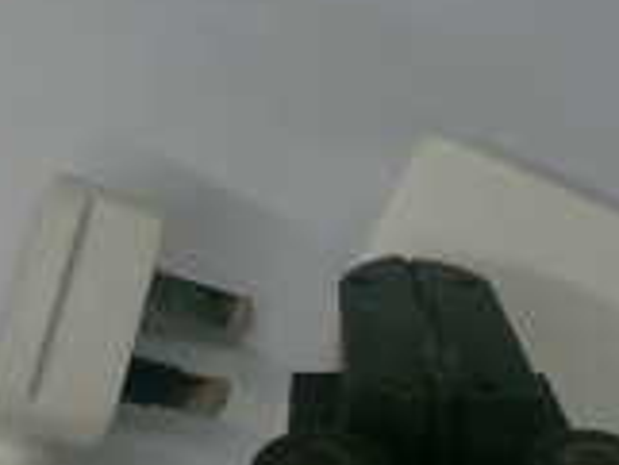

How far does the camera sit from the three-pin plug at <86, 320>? 11.0 cm
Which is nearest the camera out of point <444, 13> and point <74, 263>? Point <74, 263>
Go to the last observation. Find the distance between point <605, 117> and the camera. 14.5 cm
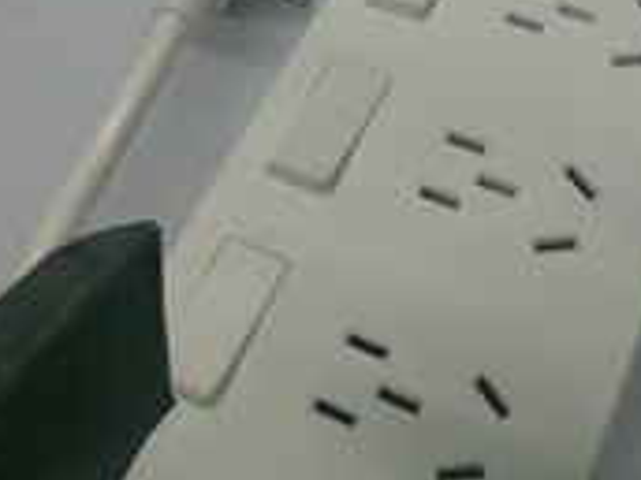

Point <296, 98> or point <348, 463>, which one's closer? Point <348, 463>
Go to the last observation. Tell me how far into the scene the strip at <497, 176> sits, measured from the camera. 15.0 cm
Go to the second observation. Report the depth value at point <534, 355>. 13.6 cm
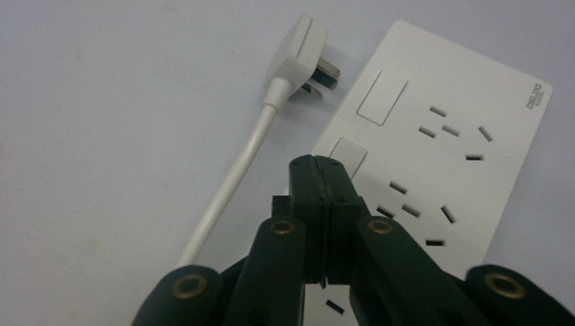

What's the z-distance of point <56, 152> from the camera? 17.3 cm
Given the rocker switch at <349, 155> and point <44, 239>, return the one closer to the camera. The rocker switch at <349, 155>
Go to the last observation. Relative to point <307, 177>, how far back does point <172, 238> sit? 6.5 cm
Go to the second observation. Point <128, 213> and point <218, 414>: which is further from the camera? Point <128, 213>
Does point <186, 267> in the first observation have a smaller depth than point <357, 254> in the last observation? No
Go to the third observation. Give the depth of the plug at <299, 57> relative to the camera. 14.2 cm
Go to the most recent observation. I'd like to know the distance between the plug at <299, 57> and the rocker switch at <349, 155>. 5.3 cm
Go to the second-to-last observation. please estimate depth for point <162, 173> 19.1 cm
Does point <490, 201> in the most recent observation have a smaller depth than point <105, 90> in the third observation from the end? Yes
